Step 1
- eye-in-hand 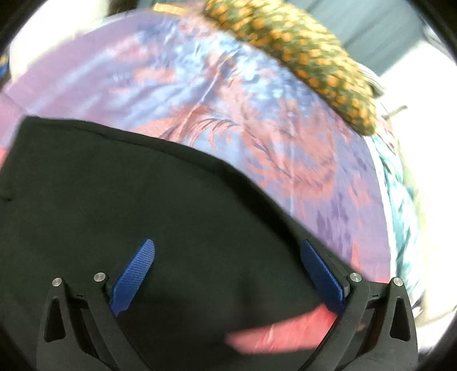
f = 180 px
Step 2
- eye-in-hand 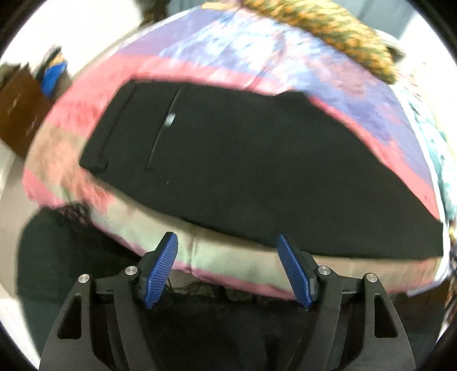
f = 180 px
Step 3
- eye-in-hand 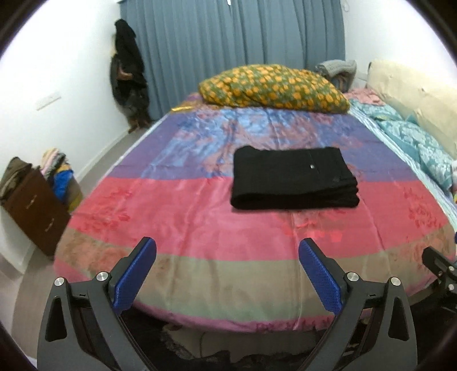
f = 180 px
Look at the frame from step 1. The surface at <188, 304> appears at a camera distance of 13.5 cm.
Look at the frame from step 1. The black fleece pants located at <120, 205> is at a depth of 14.3 cm.
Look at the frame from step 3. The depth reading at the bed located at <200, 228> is 35.5 cm.
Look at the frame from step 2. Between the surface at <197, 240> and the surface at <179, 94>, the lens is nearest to the surface at <197, 240>.
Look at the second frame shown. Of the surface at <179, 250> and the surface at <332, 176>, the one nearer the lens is the surface at <179, 250>.
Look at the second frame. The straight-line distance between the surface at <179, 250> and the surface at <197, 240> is 2.4 cm.
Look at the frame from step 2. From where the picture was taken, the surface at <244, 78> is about 30.1 cm away.
